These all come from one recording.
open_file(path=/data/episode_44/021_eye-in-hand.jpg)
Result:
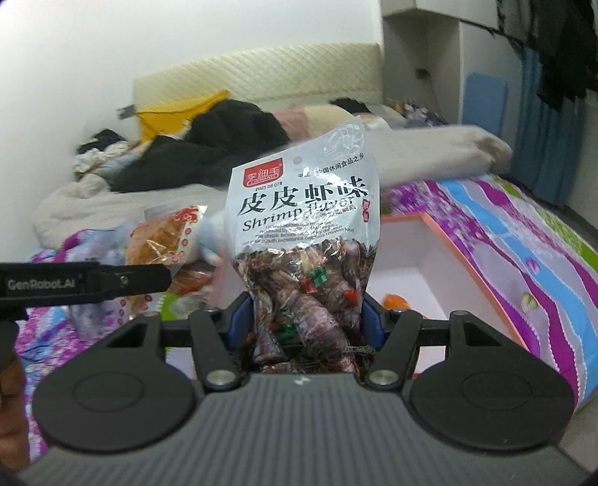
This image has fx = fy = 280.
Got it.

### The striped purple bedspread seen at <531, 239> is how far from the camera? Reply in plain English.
Depth: 0.50 metres.

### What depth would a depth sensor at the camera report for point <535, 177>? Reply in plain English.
Its depth is about 1.66 metres.

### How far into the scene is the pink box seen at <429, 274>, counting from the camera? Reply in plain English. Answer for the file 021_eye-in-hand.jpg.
0.44 metres from the camera.

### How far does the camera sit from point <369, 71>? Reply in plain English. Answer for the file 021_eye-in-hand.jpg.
Roughly 1.73 metres.

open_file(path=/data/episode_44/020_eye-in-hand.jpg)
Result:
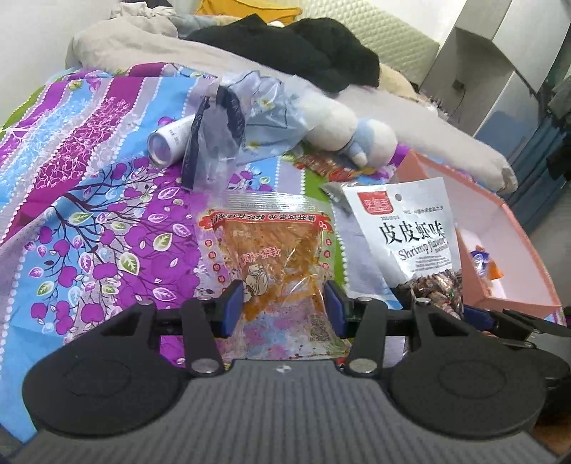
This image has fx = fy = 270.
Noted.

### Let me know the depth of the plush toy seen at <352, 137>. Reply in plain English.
The depth is 0.49 metres.

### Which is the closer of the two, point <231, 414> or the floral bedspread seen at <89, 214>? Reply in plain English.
I'd say point <231, 414>.

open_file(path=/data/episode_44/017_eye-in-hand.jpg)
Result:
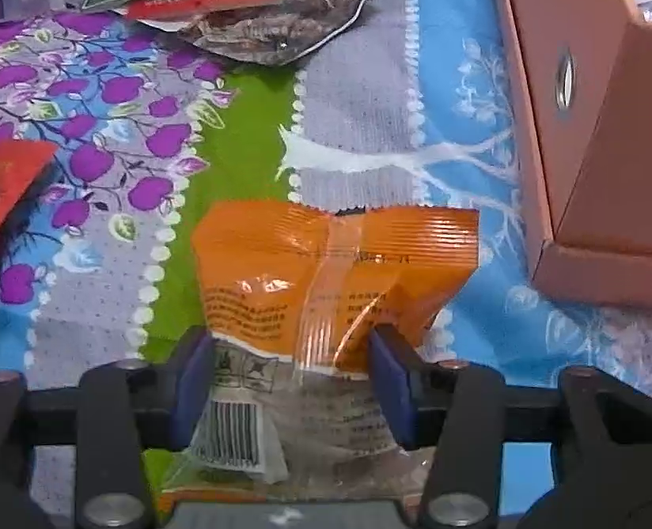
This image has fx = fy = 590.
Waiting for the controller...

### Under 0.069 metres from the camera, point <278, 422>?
No.

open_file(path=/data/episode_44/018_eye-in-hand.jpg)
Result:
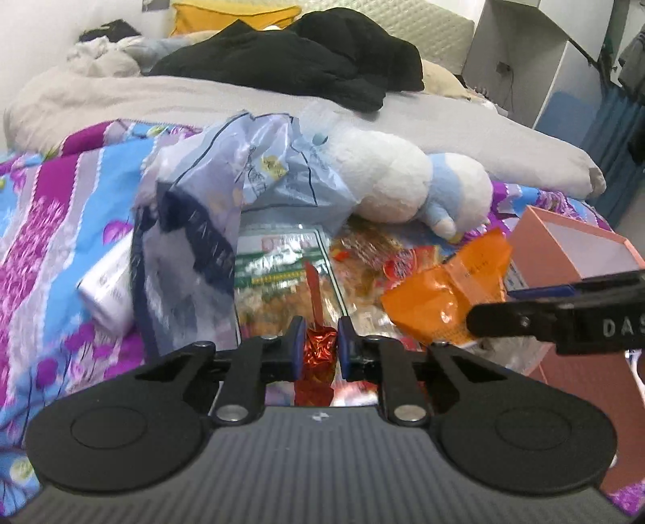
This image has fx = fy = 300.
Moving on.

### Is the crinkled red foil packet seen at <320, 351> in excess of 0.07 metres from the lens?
Yes.

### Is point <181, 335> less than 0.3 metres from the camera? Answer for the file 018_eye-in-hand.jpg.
Yes.

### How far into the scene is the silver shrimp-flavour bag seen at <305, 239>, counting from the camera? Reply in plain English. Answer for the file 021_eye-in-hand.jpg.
The camera is 0.14 metres from the silver shrimp-flavour bag seen at <305, 239>.

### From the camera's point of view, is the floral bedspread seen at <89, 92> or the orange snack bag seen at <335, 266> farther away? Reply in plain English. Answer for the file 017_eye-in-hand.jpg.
It would be the floral bedspread.

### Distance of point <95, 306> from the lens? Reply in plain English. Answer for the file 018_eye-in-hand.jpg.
It's about 0.18 metres away.

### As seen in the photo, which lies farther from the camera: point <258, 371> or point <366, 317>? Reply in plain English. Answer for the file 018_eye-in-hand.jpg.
Point <366, 317> sits farther back.

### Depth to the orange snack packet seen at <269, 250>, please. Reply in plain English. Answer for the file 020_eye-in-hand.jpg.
About 0.17 metres.

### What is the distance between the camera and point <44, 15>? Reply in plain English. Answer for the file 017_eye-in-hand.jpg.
Approximately 0.33 metres.

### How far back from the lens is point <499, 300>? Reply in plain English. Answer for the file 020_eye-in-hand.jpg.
Depth: 0.22 metres.

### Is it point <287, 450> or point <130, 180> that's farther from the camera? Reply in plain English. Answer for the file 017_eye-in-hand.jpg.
It's point <130, 180>.

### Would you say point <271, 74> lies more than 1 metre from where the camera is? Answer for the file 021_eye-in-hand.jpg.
Yes.

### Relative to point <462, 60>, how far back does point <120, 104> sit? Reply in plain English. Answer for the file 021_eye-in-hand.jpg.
0.26 metres behind.

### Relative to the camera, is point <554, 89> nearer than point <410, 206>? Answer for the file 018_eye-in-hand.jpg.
No.

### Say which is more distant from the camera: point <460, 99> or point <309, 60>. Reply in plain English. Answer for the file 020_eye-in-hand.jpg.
Point <460, 99>, by depth.

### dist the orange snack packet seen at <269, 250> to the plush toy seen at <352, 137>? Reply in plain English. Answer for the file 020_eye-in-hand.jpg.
Roughly 0.40 metres.

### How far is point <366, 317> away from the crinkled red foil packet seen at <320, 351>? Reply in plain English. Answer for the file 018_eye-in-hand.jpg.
My estimate is 0.13 metres.

